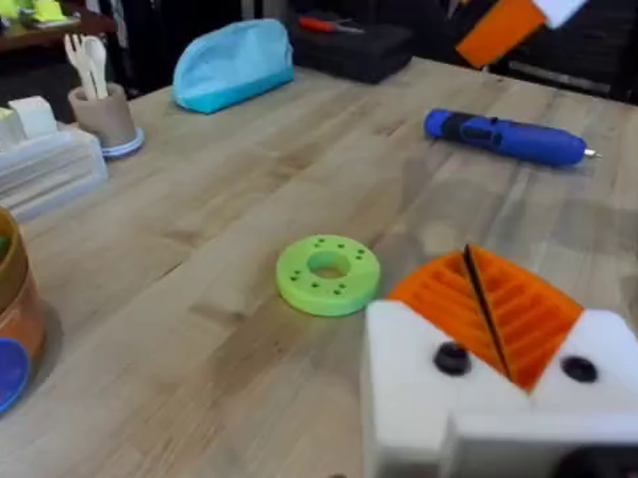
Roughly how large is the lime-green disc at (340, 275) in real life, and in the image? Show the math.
Actual span ≈ 8.5 cm
Opposite edges: (277, 275), (379, 275)
Span in pixels = 379 - 277 = 102 px
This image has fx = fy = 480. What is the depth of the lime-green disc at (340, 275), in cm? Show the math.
Distance = focal length × actual span / span in pixels = 480 × 8.5 / 102 = 40.0 cm
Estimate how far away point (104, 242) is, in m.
0.447
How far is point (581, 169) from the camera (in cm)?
62.5
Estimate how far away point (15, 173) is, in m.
0.463
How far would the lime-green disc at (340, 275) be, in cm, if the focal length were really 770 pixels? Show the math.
Distance = focal length × actual span / span in pixels = 770 × 8.5 / 102 = 64.2 cm
